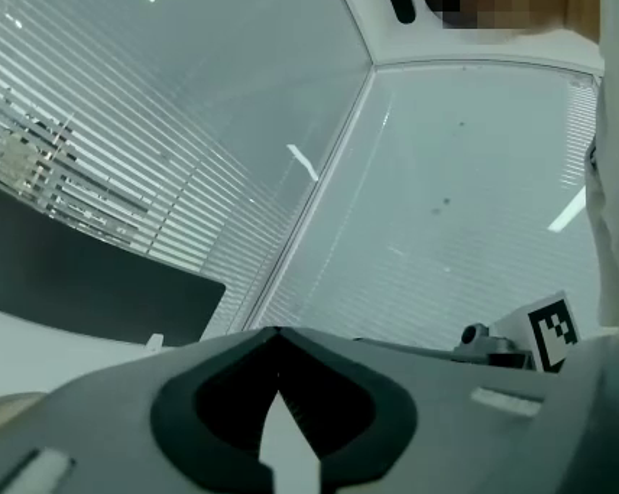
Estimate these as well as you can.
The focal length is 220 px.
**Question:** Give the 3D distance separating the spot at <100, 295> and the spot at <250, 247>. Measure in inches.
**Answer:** About 18.2 inches apart.

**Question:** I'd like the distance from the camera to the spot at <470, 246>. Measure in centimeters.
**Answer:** Looks like 58.5 centimeters.

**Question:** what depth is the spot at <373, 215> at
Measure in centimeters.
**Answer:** Somewhere near 75.3 centimeters.

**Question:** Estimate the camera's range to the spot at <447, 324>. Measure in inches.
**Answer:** The spot at <447, 324> sits about 22.0 inches away.

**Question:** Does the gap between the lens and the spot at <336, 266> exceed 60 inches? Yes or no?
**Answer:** No.

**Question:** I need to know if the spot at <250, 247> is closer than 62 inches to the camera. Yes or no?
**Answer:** Yes.

